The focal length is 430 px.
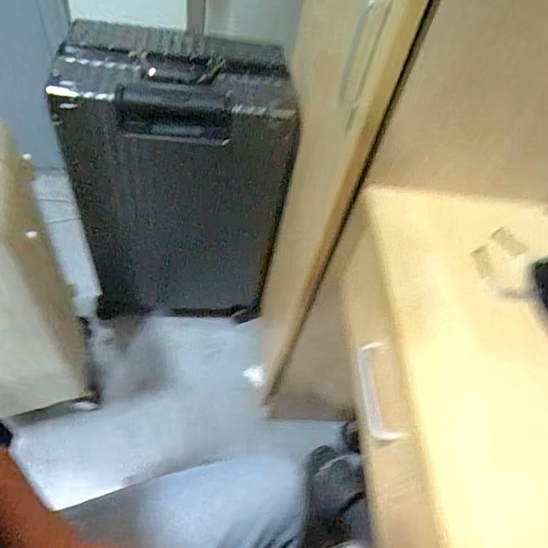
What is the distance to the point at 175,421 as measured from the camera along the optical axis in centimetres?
103.3

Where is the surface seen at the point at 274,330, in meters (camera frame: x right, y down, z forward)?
(0.000, 0.158, 1.203)

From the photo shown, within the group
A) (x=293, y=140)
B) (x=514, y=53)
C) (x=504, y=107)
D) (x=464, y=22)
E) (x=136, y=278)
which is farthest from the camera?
(x=136, y=278)

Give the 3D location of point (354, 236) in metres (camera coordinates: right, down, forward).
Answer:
(0.105, -0.050, 0.566)

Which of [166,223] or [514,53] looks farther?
[166,223]

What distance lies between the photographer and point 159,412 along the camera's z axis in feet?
3.38

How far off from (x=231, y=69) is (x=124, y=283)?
23.23 inches

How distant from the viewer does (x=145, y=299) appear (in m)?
1.14

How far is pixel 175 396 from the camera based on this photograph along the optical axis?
1.07 meters

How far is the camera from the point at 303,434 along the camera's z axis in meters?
1.02

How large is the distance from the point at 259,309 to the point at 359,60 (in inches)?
32.06

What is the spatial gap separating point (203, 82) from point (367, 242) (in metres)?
0.42

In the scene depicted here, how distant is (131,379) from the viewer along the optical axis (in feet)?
3.56

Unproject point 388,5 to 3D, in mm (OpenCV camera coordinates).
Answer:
(98, -229, 374)

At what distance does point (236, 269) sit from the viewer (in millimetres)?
1095

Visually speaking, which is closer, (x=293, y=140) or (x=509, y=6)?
(x=509, y=6)

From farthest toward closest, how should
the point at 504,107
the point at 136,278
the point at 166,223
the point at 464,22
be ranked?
1. the point at 136,278
2. the point at 166,223
3. the point at 504,107
4. the point at 464,22

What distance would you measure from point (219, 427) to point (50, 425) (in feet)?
1.26

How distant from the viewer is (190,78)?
2.377 feet

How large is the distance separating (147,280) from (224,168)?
41.4 cm

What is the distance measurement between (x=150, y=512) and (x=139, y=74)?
0.67 m

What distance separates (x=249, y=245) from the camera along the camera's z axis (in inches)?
40.73

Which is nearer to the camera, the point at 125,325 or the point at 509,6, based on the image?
the point at 509,6
